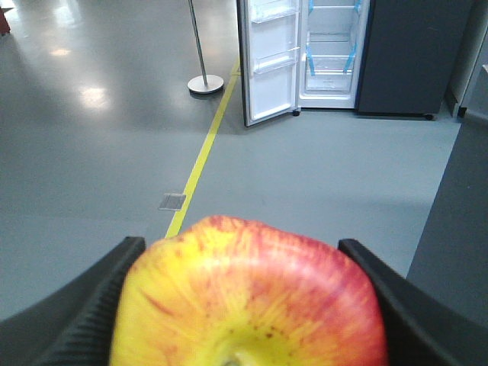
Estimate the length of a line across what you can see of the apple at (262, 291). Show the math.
Real size: about 5.8 cm
Opposite edges: (122, 291), (374, 291)
Size in pixels = 374 - 122 = 252 px
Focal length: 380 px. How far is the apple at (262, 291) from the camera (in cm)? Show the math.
Depth = focal length * real size / size in pixels = 380 * 5.8 / 252 = 8.7 cm
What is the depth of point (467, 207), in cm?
86.6
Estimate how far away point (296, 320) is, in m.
0.081
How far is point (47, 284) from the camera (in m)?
1.540
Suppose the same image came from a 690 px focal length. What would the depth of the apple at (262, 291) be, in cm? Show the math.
Depth = focal length * real size / size in pixels = 690 * 5.8 / 252 = 15.9 cm
